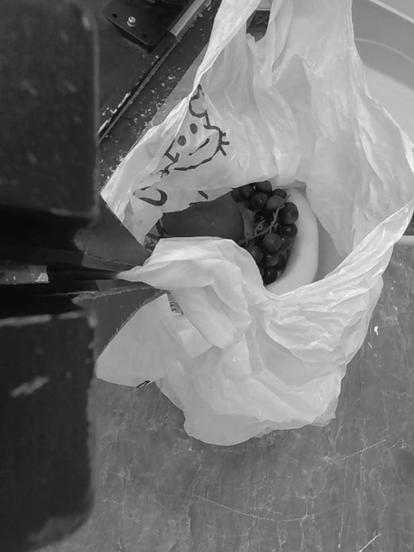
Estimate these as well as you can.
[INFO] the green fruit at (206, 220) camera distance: 13.8 inches.
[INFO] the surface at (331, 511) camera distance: 14.0 inches.
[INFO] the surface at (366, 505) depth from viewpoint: 14.6 inches.
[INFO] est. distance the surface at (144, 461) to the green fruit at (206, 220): 8.6 inches.
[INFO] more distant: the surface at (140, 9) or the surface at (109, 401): The surface at (140, 9).
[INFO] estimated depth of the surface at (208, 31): 19.8 inches.
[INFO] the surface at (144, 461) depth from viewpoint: 12.4 inches.
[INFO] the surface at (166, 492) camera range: 12.4 inches.
